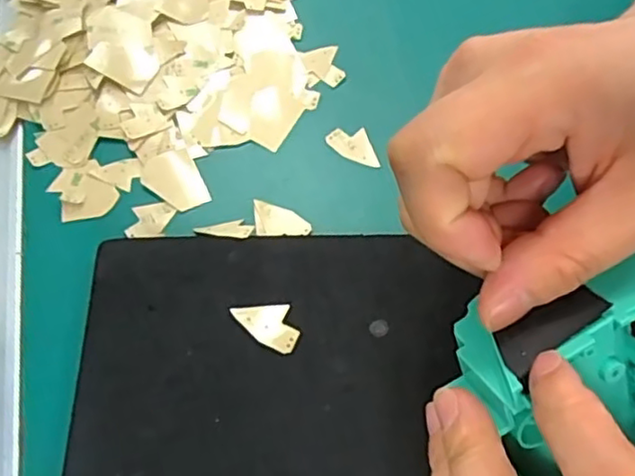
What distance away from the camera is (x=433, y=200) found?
0.148 metres

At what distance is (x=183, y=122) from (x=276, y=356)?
0.120 m

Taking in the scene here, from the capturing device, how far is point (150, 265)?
0.256 meters

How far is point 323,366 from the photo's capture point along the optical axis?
239 millimetres

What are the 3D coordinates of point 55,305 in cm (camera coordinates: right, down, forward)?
(-10.3, 2.7, 25.7)

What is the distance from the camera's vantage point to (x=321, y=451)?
22.6 cm

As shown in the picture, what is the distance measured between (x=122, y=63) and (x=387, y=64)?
12.4 cm

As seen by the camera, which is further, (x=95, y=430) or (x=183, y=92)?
(x=183, y=92)

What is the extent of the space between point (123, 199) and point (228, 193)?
0.147ft

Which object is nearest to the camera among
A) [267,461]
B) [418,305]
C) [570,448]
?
[570,448]

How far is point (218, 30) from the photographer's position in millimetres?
315

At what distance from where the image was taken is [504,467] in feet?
0.504

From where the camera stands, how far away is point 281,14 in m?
0.322

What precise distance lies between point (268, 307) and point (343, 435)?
0.054 meters

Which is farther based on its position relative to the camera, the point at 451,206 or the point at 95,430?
the point at 95,430

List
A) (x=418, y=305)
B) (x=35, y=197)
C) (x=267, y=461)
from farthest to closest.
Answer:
(x=35, y=197)
(x=418, y=305)
(x=267, y=461)

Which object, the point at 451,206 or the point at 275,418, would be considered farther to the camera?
the point at 275,418

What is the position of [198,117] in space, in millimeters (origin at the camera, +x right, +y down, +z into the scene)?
(-54, -55, 297)

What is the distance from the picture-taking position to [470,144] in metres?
0.143

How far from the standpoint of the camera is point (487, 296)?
0.167m

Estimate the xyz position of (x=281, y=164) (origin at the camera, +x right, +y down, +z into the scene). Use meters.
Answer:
(-0.016, -0.032, 0.288)

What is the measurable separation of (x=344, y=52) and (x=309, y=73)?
0.021 metres

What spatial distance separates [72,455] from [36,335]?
5.3 centimetres
